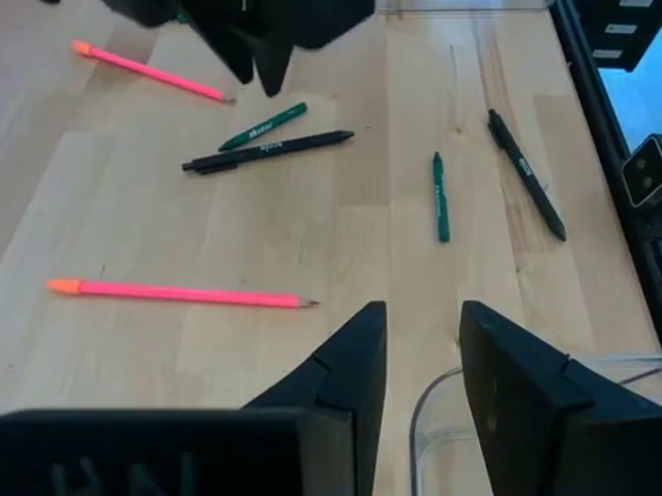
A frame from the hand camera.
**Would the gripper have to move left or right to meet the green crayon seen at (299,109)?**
left

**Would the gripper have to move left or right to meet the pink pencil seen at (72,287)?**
left

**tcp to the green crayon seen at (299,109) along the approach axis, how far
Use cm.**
33.2

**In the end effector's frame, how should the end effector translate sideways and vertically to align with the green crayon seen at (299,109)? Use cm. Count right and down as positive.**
(-8.7, -3.9)

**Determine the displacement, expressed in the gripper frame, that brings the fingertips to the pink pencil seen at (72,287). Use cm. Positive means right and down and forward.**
(-22.7, 7.3, 18.5)

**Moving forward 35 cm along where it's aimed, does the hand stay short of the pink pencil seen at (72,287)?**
No.

